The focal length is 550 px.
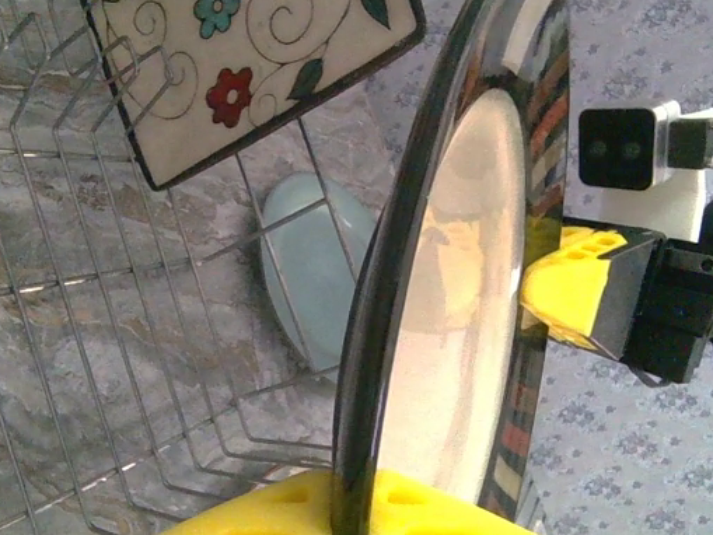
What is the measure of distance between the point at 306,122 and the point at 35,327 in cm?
39.3

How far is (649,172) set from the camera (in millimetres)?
273

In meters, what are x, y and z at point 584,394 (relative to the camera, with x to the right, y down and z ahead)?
(0.321, 0.179, 0.774)

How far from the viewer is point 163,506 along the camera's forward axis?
341 mm

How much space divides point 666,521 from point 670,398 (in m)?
0.185

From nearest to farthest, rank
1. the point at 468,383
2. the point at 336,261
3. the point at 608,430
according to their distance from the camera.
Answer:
1. the point at 468,383
2. the point at 336,261
3. the point at 608,430

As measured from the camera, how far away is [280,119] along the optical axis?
12.91 inches

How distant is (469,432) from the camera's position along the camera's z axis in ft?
0.701

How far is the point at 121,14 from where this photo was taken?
376mm

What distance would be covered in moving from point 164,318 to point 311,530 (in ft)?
1.135

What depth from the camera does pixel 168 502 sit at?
344 mm

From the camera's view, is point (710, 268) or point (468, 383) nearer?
point (468, 383)

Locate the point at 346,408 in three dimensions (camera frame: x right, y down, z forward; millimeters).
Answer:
(-1, 17, 66)

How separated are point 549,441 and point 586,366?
0.435 feet

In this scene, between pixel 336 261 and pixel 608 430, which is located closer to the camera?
pixel 336 261

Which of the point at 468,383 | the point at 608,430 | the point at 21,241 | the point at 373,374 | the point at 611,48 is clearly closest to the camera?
the point at 373,374

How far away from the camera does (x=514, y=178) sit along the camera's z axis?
203 mm

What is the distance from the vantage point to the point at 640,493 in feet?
2.505

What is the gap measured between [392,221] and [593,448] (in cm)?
83.3

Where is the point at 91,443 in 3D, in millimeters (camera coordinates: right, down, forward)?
(-158, 105, 316)

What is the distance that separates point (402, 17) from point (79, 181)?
0.234 meters

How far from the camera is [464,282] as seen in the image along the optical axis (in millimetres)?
195

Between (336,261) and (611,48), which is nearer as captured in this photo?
(336,261)
